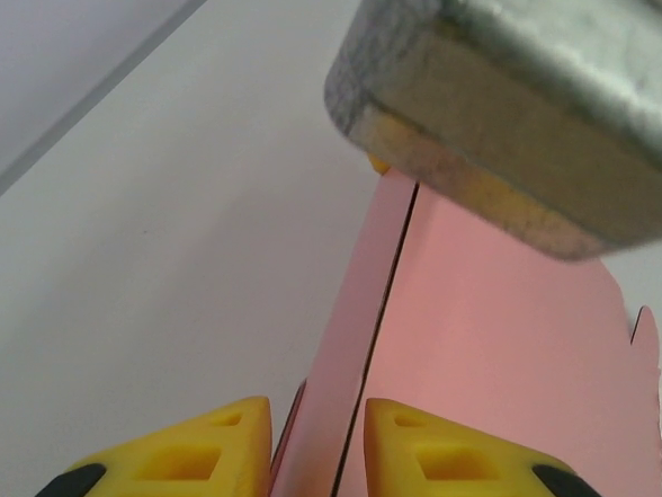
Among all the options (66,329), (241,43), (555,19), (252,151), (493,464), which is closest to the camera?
(555,19)

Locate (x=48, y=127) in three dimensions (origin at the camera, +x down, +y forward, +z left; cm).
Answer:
(-14.1, 50.4, 33.0)

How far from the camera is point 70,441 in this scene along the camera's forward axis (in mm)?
315

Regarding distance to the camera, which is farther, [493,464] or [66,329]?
[66,329]

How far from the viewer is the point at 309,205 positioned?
418 mm

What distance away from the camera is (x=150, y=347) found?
35.1cm

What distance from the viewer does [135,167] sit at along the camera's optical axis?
0.456 meters

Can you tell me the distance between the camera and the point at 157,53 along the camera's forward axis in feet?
1.836

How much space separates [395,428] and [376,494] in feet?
0.042

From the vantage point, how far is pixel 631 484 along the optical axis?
0.277 meters

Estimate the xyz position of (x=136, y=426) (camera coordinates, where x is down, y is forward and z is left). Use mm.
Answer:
(131, 318, 144)

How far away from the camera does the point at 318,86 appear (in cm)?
50.7

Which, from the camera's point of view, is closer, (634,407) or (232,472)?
(232,472)

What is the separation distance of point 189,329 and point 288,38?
0.393 m

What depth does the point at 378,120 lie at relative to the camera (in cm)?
5.6

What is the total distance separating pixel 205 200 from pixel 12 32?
0.854 ft

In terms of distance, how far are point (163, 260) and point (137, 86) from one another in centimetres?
26.0

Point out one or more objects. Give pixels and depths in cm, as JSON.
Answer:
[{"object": "blurred grey block", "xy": [525, 109], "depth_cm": 4.7}]
